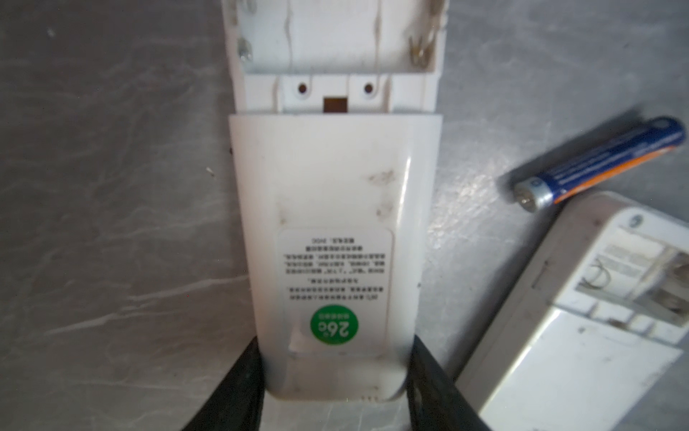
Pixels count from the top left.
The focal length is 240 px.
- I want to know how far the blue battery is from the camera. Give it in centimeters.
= 7.0
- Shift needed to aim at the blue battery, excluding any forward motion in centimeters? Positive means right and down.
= [7.8, -6.8]
